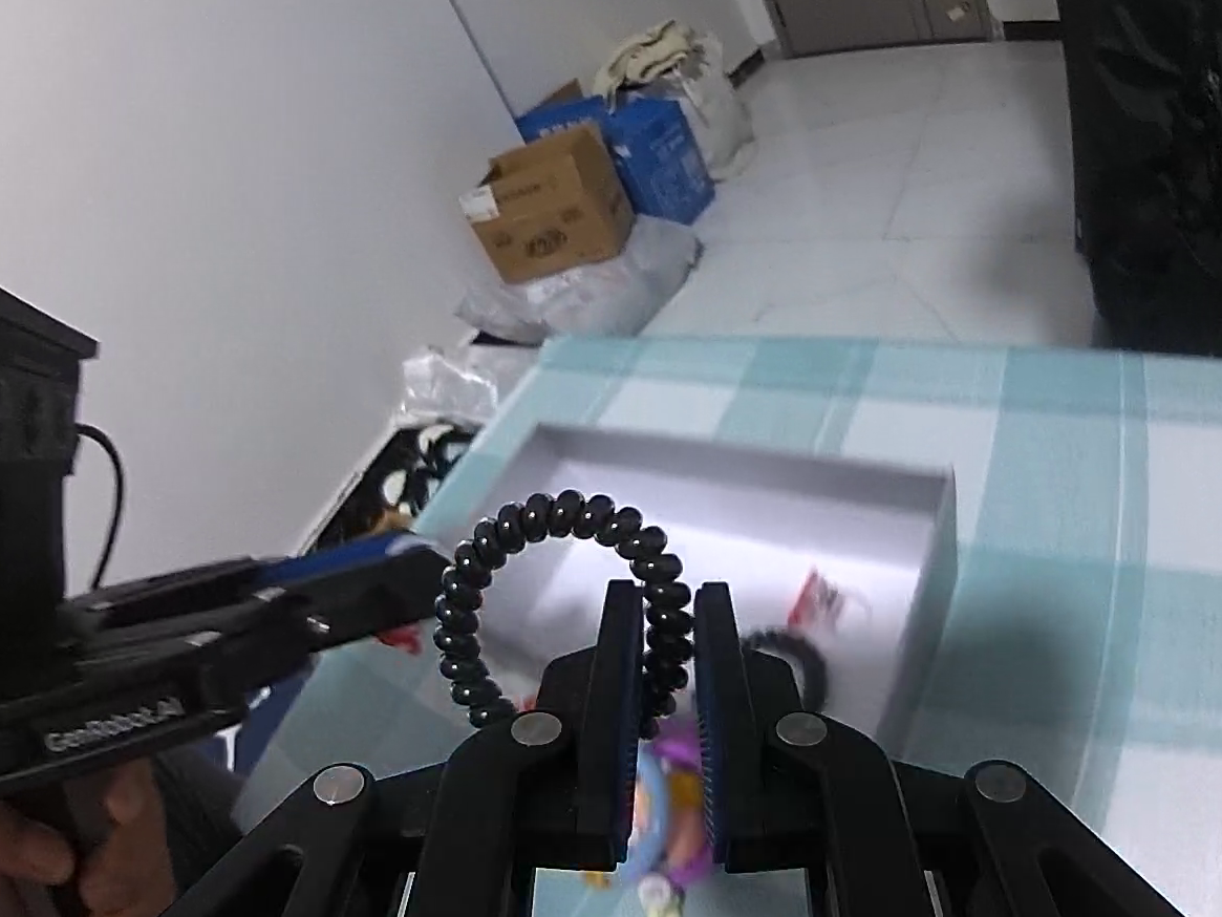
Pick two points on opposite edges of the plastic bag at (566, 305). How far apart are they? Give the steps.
True size ≈ 43.5 cm
Endpoints: (495, 335), (698, 250)
Apparent size = √((698 − 495)² + (335 − 250)²) = 220 px
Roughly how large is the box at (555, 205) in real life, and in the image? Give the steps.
True size ≈ 29.0 cm
Endpoints: (478, 238), (618, 179)
Apparent size = √((618 − 478)² + (238 − 179)²) = 152 px
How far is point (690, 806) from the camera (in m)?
0.182
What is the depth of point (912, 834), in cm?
6.0
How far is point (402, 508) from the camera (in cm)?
100.3
